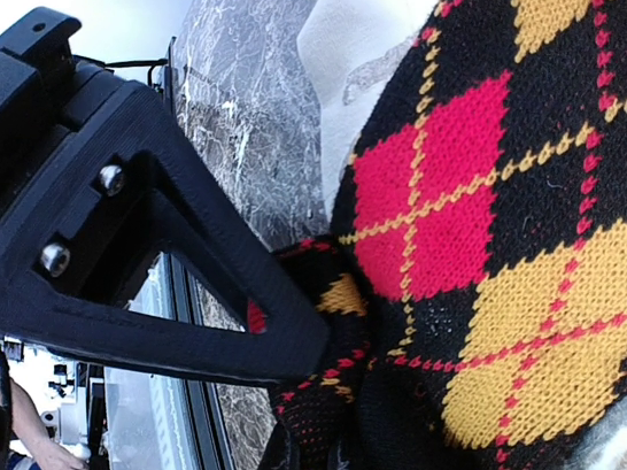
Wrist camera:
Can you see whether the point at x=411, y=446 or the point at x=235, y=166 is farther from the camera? point at x=235, y=166
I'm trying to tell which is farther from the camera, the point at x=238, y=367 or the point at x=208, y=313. point at x=208, y=313
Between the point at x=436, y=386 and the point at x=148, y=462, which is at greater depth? point at x=148, y=462
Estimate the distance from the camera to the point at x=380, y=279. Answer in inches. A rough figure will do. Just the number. 3
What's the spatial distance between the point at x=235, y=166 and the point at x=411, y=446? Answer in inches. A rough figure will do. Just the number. 6
